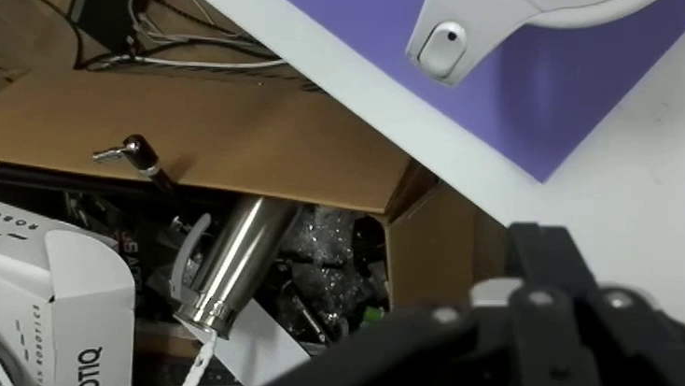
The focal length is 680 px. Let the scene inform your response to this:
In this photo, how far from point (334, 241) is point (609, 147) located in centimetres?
62.8

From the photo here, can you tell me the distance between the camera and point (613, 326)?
11.5cm

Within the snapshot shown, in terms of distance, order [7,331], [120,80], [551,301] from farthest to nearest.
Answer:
[120,80], [7,331], [551,301]

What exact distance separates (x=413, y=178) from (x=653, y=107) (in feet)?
1.693

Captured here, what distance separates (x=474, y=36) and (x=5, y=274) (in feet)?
2.969

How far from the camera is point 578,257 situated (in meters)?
0.145

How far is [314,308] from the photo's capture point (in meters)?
1.092

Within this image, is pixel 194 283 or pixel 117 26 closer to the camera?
pixel 194 283

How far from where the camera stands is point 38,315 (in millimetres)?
1000

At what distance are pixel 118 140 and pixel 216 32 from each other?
41.4 centimetres

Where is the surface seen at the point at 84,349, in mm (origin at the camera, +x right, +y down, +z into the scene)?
(-371, 227, 1040)

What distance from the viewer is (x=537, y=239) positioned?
0.154 metres

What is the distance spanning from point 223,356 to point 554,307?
1043 mm

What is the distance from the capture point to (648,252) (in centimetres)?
49.9

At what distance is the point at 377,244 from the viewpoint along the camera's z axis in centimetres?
105.6

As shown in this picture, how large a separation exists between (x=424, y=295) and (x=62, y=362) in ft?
1.745

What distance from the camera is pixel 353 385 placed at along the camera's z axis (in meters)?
0.100

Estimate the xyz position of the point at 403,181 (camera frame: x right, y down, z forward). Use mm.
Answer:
(83, -15, 919)

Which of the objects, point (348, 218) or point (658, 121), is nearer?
point (658, 121)

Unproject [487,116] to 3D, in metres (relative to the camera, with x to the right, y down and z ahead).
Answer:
(0.107, -0.056, 0.494)

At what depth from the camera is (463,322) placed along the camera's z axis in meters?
0.117

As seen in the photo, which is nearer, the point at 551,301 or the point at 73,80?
the point at 551,301

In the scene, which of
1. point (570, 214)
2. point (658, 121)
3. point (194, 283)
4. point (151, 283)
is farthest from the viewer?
point (151, 283)
